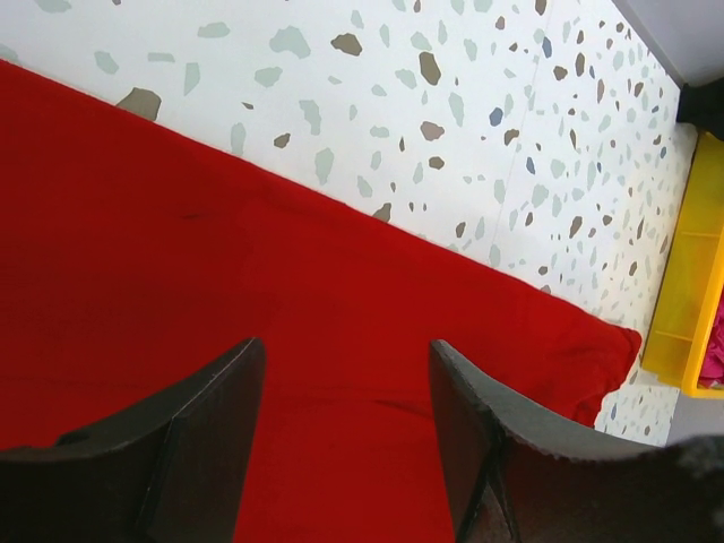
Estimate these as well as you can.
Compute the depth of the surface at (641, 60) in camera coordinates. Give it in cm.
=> 43.2 cm
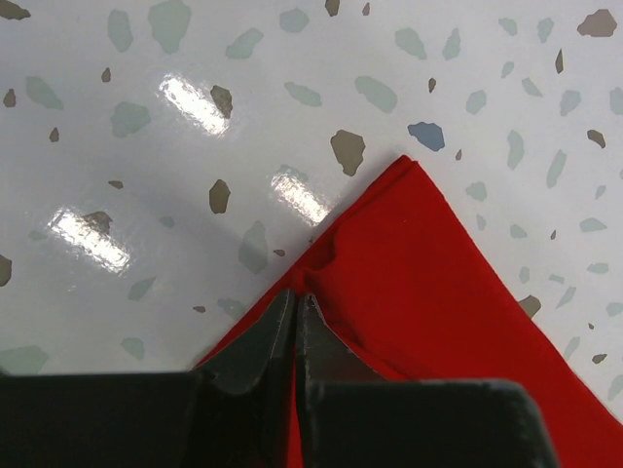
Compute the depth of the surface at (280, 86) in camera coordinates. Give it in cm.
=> 15.4 cm
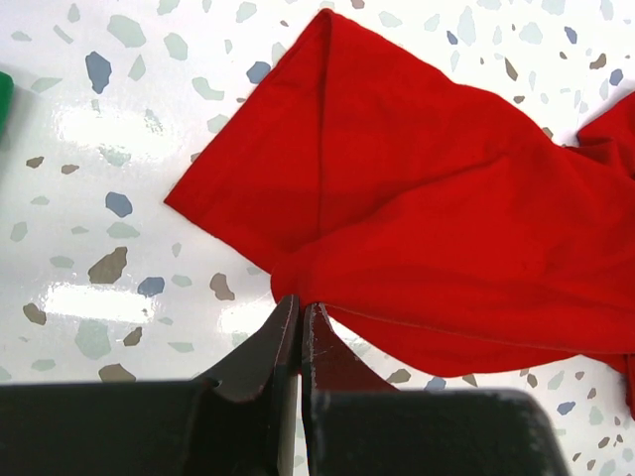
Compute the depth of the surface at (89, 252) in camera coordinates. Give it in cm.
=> 21.7 cm
